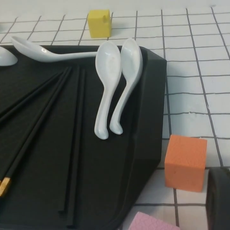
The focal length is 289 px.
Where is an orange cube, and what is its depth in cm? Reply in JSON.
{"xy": [185, 162], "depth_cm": 27.1}
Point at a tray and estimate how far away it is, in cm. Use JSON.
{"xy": [145, 105], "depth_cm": 35.5}
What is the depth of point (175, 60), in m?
0.490
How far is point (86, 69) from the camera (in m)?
0.475
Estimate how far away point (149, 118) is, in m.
0.337
